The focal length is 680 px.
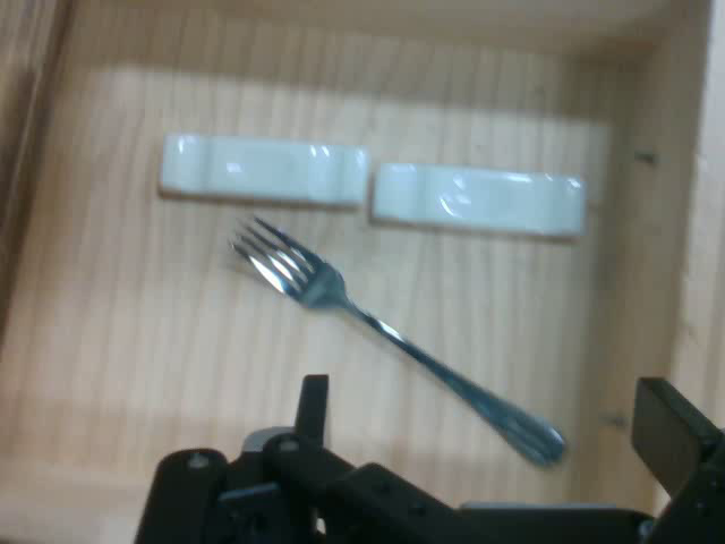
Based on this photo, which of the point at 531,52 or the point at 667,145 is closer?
the point at 667,145

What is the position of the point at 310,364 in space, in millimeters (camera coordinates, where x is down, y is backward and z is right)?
(52, -379, -29)

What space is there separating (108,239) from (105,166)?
0.142 feet

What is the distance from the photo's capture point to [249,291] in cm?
38.5

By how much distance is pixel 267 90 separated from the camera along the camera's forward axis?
0.401 metres

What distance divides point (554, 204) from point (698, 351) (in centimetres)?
12.5

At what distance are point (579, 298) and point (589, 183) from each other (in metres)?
0.066

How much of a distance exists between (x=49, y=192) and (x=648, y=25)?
34.1 cm

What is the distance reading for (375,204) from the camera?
0.384 meters

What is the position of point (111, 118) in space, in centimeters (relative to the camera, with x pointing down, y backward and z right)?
(-8.9, -40.1, -14.6)

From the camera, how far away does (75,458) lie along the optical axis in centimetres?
37.6

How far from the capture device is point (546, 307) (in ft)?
1.243

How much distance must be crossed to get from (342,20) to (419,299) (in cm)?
16.7

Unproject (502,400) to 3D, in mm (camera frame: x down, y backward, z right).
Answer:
(70, -373, 76)

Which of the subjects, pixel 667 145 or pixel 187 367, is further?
pixel 187 367

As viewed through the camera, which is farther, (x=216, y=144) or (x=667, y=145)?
(x=216, y=144)

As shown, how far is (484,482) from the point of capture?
0.368m

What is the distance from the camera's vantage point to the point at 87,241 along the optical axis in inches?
15.43

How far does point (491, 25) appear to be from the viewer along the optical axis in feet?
1.262

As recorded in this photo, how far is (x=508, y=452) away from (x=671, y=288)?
4.96 inches

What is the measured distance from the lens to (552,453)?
1.201ft
